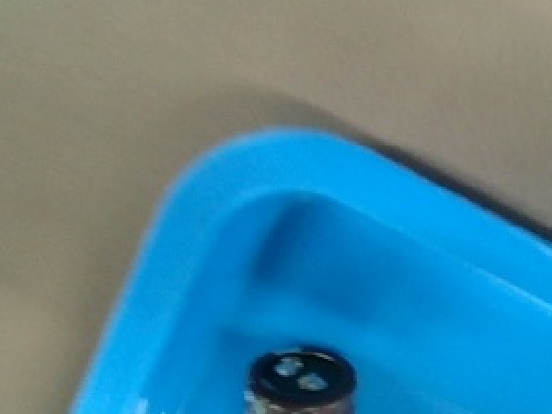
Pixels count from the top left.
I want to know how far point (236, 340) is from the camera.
About 0.221 metres
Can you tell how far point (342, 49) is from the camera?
About 0.189 metres
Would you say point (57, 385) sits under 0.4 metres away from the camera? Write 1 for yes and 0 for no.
1
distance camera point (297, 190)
About 0.171 metres
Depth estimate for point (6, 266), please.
About 0.234 metres
